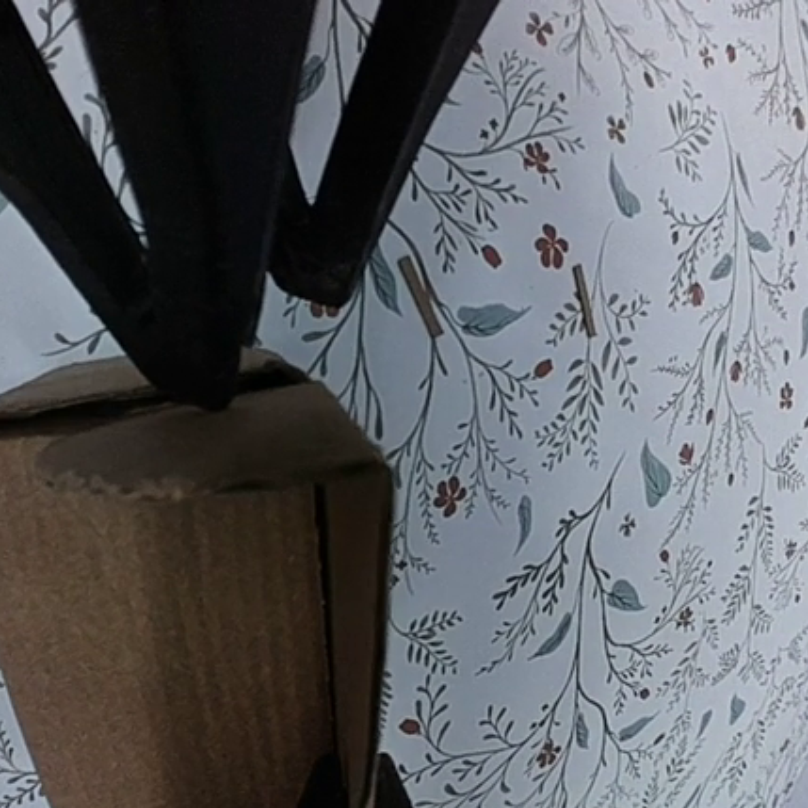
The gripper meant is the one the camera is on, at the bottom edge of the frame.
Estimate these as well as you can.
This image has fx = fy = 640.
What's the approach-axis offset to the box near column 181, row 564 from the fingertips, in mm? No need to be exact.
9 mm
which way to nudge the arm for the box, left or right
left
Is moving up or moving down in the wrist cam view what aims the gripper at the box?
up
